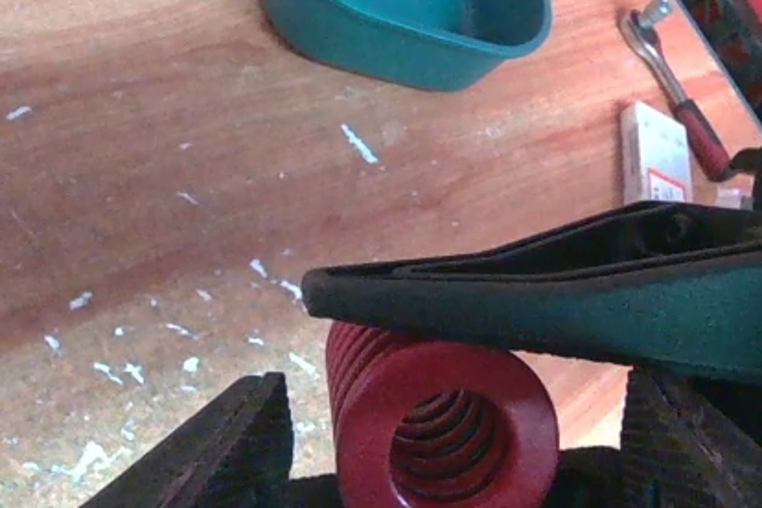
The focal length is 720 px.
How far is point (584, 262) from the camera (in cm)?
13.1
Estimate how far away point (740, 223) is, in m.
0.119
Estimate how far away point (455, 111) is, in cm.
43.2
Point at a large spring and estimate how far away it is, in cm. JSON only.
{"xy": [444, 427], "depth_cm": 10.3}
